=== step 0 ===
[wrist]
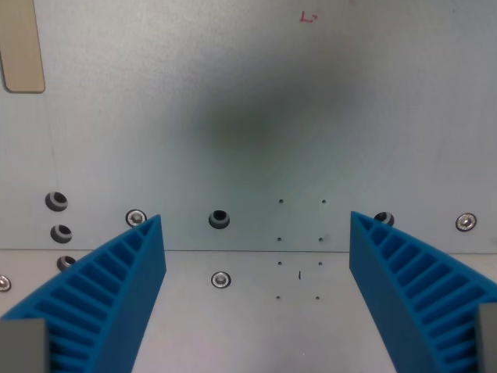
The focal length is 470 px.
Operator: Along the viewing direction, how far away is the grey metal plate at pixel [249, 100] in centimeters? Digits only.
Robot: 37.1
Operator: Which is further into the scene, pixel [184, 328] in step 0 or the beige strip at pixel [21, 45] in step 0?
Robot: pixel [184, 328] in step 0
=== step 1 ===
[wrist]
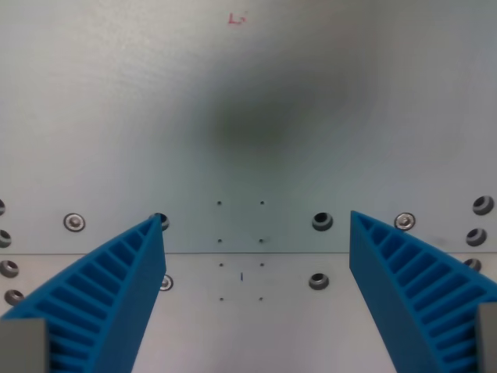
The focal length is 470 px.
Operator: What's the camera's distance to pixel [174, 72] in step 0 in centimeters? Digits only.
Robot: 36.3
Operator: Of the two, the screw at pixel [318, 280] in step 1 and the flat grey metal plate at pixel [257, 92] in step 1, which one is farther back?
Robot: screw
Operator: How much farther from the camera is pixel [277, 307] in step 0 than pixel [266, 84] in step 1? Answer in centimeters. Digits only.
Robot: 7.9
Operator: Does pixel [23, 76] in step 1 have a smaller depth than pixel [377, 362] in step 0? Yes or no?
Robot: Yes
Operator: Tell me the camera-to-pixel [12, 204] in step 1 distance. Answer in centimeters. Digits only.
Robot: 40.5
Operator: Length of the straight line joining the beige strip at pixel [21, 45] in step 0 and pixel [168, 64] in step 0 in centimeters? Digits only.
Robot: 10.8
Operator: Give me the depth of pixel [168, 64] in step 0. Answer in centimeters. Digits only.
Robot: 36.0
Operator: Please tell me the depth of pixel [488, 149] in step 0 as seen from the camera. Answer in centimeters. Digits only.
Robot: 38.8
